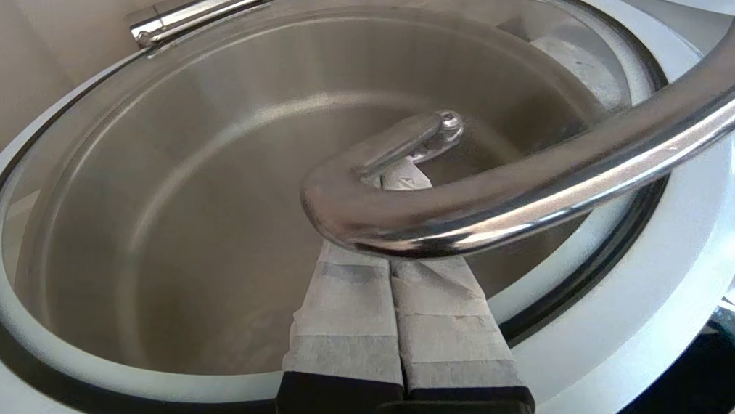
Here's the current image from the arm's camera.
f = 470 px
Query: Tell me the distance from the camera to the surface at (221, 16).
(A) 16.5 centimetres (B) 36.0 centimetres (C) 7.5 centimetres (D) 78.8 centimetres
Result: B
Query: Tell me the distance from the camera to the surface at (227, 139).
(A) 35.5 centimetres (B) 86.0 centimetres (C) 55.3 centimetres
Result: A
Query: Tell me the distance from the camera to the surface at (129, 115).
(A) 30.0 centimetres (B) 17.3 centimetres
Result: A
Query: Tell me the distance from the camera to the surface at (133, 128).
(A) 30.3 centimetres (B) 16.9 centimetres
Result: A
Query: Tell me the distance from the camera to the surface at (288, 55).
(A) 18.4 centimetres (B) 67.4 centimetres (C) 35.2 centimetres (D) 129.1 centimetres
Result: C
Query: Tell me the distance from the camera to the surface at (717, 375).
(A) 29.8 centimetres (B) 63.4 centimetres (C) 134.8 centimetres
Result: A
